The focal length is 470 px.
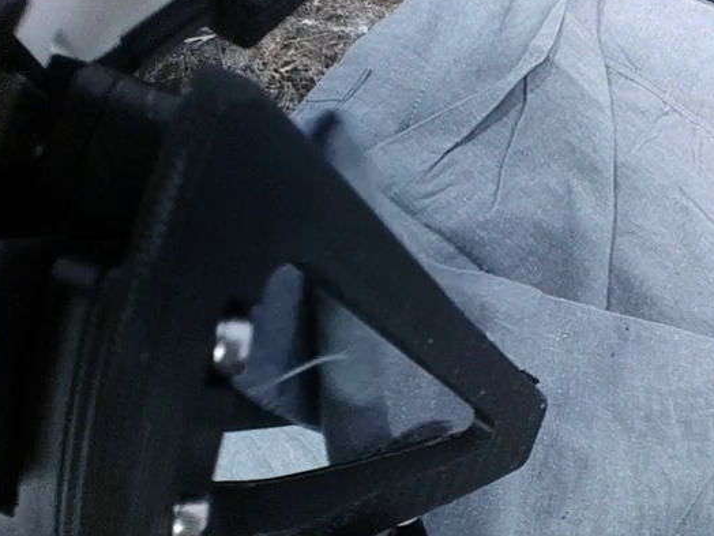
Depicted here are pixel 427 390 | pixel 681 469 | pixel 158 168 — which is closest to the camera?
pixel 158 168

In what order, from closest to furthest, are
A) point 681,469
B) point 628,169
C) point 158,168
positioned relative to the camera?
point 158,168, point 681,469, point 628,169

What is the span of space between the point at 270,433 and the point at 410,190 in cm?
12.1

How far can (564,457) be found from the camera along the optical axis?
0.509ft

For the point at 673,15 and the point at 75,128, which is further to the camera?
the point at 673,15

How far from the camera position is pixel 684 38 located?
0.19 m

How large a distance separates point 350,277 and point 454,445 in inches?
1.67

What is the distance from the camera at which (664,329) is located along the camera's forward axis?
0.548 feet

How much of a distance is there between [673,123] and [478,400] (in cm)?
20.8

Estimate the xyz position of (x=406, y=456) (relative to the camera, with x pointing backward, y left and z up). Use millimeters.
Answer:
(-73, -8, -31)

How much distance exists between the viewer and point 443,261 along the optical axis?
0.620 feet

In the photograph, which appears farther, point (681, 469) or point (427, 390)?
point (681, 469)

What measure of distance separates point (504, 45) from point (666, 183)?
10.9 centimetres

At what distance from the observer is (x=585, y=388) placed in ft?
0.54

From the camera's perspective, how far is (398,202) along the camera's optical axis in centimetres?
20.0

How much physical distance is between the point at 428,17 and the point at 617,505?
264mm

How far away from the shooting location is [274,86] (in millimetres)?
259

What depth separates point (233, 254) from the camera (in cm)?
4.4

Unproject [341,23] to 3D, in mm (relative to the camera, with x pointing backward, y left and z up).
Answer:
(-264, 10, 152)

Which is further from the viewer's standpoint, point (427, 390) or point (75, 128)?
point (427, 390)

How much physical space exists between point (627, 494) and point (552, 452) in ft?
0.13

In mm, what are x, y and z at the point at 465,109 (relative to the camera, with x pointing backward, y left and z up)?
(-212, -52, 76)

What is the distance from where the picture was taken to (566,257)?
0.601ft
